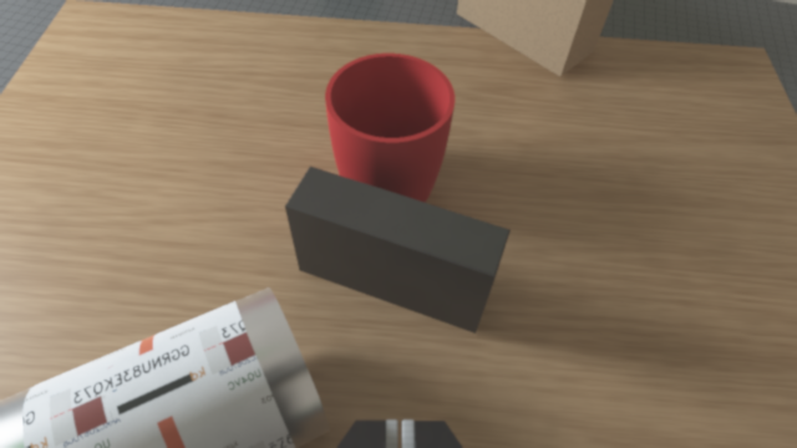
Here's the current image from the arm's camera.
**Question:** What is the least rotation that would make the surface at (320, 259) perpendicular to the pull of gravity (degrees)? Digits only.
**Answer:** 90

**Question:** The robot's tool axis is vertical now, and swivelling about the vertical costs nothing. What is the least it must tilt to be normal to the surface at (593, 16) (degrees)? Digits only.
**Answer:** 90

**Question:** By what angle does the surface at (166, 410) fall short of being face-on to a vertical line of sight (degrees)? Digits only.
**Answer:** 17

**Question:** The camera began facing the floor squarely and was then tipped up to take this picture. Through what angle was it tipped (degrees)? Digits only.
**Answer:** 35

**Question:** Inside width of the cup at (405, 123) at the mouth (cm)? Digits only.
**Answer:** 6

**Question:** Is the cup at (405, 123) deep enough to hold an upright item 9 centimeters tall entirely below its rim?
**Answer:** No.

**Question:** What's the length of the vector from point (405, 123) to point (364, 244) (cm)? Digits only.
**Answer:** 11

